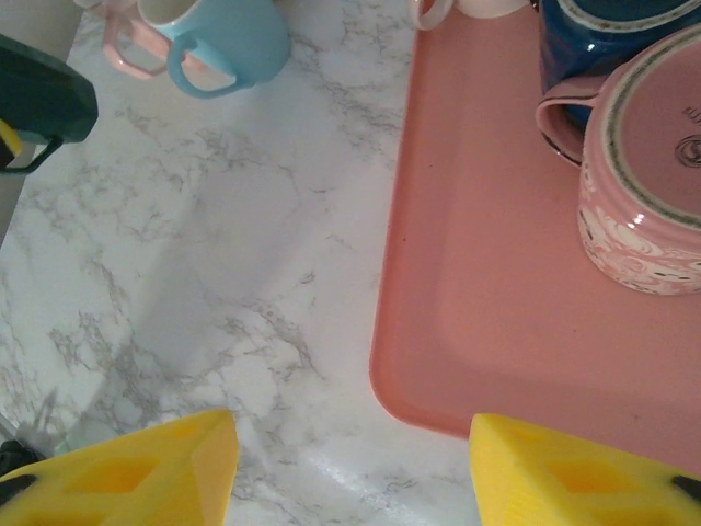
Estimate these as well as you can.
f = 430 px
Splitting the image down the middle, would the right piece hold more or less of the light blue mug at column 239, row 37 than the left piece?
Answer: less
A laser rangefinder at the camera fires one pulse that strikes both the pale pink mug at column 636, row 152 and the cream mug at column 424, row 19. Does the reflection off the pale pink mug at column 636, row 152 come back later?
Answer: no
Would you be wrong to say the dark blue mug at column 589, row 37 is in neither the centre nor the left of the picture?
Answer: no
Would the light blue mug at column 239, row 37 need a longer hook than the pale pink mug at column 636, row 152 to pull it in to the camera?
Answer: yes
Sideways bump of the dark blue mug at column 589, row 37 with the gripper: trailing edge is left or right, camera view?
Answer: left
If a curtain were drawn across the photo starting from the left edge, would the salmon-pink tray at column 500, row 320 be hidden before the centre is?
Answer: no
